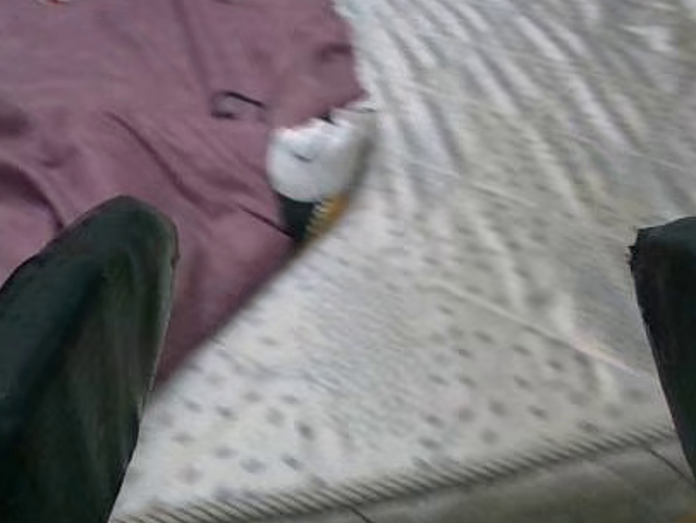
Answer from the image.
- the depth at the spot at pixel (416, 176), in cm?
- 49.8 cm.
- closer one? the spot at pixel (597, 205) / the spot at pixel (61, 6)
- The spot at pixel (597, 205).
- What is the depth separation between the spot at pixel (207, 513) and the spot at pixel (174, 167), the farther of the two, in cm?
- 8.7 cm.
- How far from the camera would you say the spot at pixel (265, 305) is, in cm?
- 40.6 cm.
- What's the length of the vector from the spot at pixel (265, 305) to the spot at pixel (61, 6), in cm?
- 44.9 cm.
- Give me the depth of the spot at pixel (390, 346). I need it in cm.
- 38.4 cm.
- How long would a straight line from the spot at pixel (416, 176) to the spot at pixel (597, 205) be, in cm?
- 12.5 cm.
